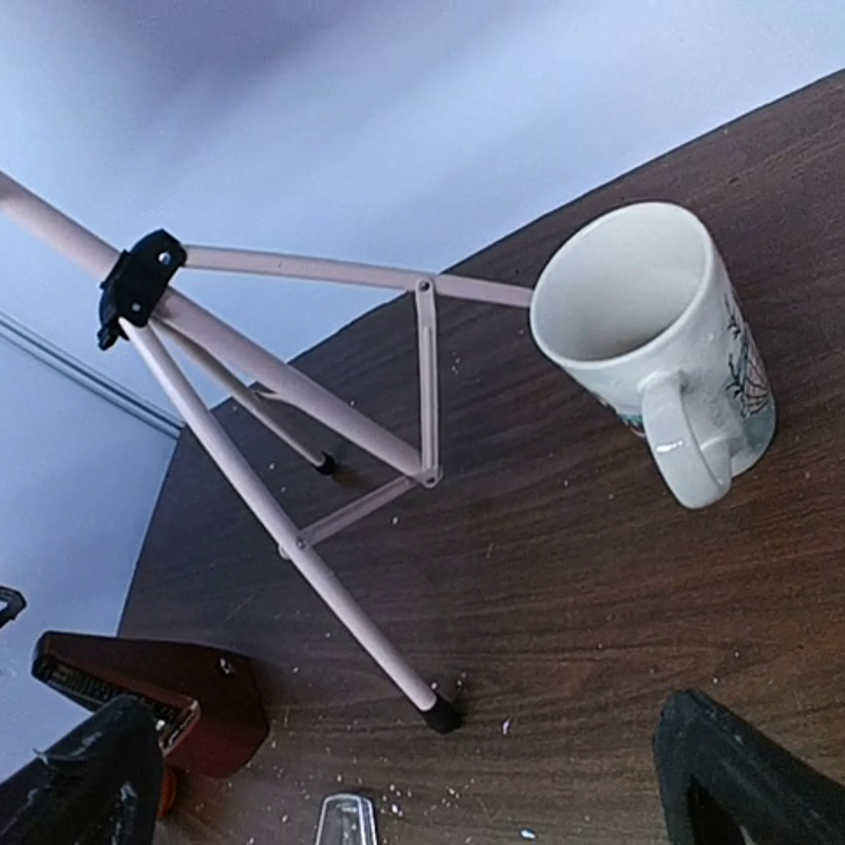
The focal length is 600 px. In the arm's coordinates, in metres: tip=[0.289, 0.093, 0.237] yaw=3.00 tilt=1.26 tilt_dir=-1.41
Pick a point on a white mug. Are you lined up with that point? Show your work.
White mug: pixel (634, 308)
Where the gripper would land if it went straight down: (738, 771)
Gap right in the image ≈ 0.039 m (as if seen from straight overhead; perspective puts the point's pixel left of the landing spot)
Gap up in the image ≈ 0.213 m
Image right, in the arm's axes = (cos(yaw), sin(yaw)) = (cos(3.00), sin(3.00)) = (-0.990, 0.141)
Image up, in the arm's axes = (-sin(yaw), cos(yaw)) = (-0.141, -0.990)
Move = gap right × image right + gap up × image up = 0.039 × (-0.990, 0.141) + 0.213 × (-0.141, -0.990) = (-0.069, -0.205) m
New position = tip + move = (0.289, 0.093) + (-0.069, -0.205) = (0.220, -0.112) m
Length of the move = √((-0.069)² + (-0.205)²) = 0.216 m
Lined up (within 0.02 m)? 0.216 ≥ 0.02, so no
